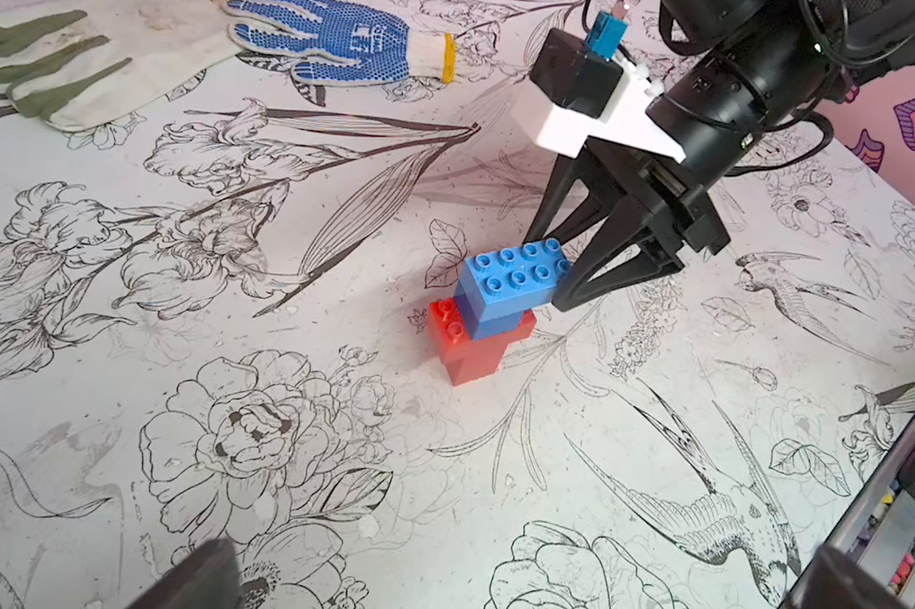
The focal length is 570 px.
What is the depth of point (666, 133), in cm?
31.6
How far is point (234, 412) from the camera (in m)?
0.340
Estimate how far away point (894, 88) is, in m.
0.715
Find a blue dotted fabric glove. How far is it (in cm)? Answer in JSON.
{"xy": [348, 43], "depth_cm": 57.1}
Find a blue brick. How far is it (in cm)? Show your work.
Pixel: (507, 281)
Opposite edges: (456, 295), (570, 267)
Size in pixels = sqrt((570 - 456)^2 + (295 - 267)^2) = 117 px
Physical size ≈ 7.0 cm
Depth = focal length * physical size / size in pixels = 570 * 7.0 / 117 = 34.1 cm
